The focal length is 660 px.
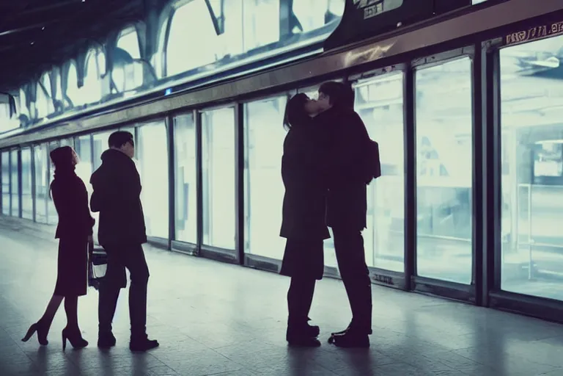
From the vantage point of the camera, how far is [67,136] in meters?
16.5

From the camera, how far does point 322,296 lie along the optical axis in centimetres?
659

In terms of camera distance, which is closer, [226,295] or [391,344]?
[391,344]

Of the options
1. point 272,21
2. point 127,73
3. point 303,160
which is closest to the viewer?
point 303,160

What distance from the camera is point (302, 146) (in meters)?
4.50

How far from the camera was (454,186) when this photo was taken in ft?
21.5

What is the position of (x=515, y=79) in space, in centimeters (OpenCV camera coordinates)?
(205, -95, 578)

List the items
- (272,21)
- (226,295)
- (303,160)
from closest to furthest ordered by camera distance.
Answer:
(303,160)
(226,295)
(272,21)

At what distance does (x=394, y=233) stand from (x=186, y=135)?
4786mm

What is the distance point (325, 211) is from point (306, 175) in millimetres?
288

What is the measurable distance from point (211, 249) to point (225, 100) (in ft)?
7.45

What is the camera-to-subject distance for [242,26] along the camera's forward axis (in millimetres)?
9141

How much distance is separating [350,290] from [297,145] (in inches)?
41.7

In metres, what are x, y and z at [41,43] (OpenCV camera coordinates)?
(-6.24, -3.74, 17.14)

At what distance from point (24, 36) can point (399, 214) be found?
12376mm

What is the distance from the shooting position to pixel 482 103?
587cm

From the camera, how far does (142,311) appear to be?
4.61 metres

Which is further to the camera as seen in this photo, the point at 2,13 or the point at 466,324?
the point at 2,13

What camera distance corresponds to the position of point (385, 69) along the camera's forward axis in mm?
6875

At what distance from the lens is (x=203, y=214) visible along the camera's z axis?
10414mm

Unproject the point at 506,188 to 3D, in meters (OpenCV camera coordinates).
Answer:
(2.01, 0.00, 5.89)

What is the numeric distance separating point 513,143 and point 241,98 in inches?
167

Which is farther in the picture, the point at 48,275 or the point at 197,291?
the point at 48,275
